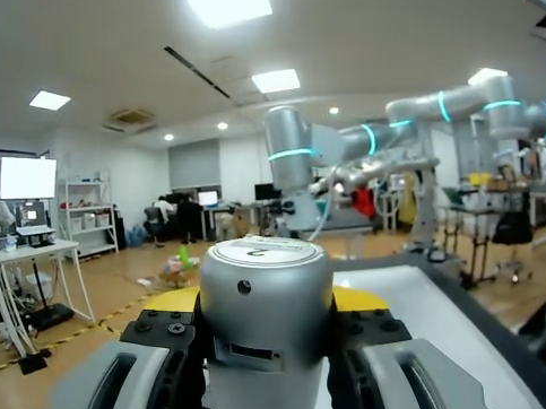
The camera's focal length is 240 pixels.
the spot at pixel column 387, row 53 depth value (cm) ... 233.5
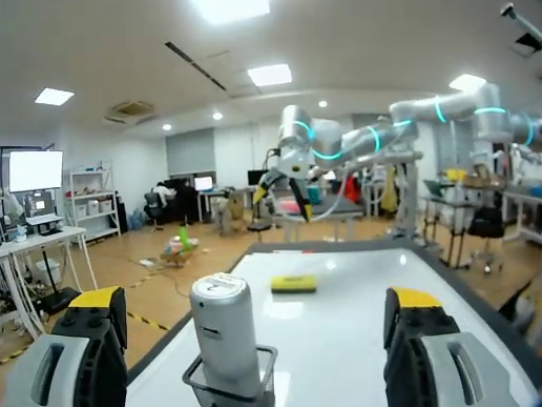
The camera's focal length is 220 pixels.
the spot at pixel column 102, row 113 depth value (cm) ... 313.7
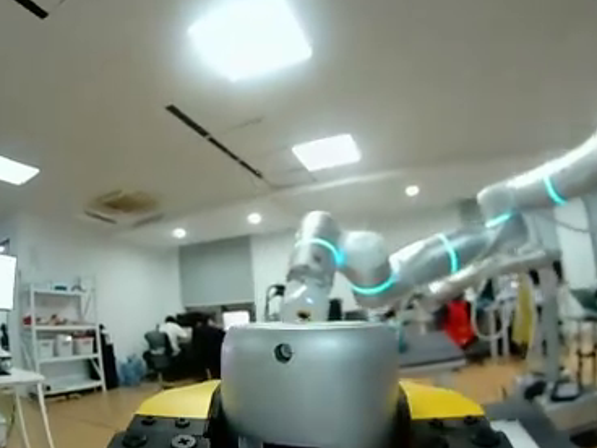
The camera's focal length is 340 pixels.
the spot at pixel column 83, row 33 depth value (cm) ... 154.2
